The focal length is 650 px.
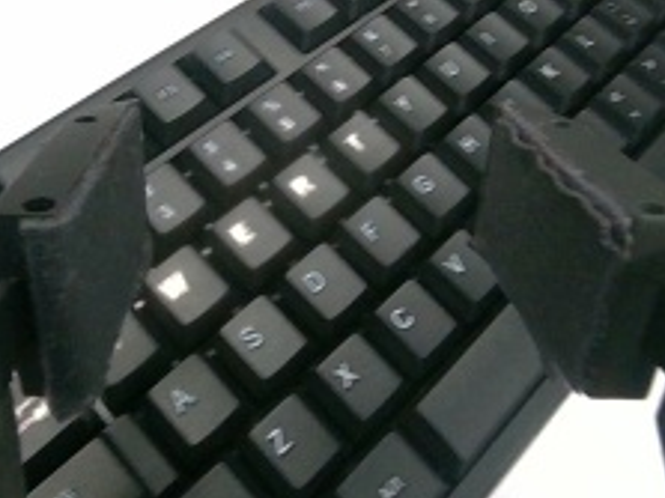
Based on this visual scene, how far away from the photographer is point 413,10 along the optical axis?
0.593 feet

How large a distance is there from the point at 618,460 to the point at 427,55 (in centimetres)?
11.4

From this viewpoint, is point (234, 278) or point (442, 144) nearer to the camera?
point (234, 278)

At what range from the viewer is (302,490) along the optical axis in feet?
0.412

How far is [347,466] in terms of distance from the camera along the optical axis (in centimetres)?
13.2

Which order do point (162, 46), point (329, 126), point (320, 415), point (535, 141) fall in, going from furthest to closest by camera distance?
point (162, 46)
point (329, 126)
point (320, 415)
point (535, 141)

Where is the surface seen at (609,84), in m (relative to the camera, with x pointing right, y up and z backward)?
(0.077, 0.046, -0.186)

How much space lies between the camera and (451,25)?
0.184 m

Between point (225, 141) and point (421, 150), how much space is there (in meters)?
0.051

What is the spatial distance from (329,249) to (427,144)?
0.143 feet

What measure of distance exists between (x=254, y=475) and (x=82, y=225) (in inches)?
2.75

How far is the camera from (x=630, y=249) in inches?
3.14

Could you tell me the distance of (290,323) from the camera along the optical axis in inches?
5.44

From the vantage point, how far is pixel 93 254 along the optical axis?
0.083 m

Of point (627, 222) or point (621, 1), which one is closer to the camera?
point (627, 222)

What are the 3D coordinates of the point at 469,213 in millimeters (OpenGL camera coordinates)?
(34, 9, -165)

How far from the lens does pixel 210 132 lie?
0.496 ft

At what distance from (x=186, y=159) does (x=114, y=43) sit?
0.194 ft

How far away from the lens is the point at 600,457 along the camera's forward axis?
161mm

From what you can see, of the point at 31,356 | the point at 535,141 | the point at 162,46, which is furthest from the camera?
the point at 162,46

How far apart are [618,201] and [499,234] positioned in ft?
0.088

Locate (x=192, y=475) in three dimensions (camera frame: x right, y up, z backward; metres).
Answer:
(-0.027, -0.044, -0.126)

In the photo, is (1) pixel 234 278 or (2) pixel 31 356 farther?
(1) pixel 234 278
